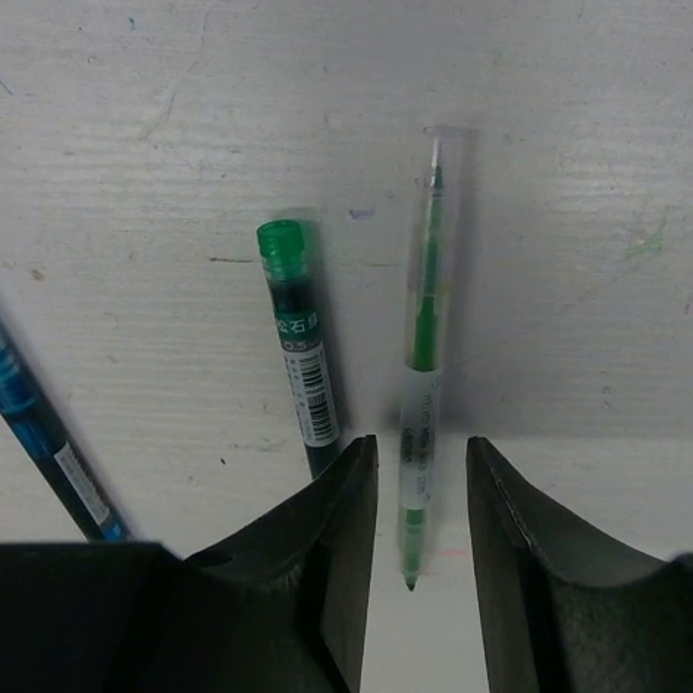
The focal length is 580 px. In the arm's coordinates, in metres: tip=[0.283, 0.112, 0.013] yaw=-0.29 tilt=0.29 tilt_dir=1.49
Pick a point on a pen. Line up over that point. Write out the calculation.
Pen: at (282, 244)
Where the gripper would land: (420, 419)
Offset right in the picture ≈ -0.028 m
Offset up in the picture ≈ 0.050 m
Picture right, in the arm's axes = (cos(yaw), sin(yaw)) = (cos(-0.29), sin(-0.29)) = (0.958, -0.286)
Picture up, in the arm's axes = (-sin(yaw), cos(yaw)) = (0.286, 0.958)
Move = offset right × picture right + offset up × picture up = -0.028 × (0.958, -0.286) + 0.050 × (0.286, 0.958) = (-0.013, 0.056) m
Goal = tip + move = (0.283, 0.112) + (-0.013, 0.056) = (0.270, 0.168) m
Length of the move = √((-0.013)² + 0.056²) = 0.057 m
Lined up before moving (within 0.02 m)? 0.057 ≥ 0.02, so no
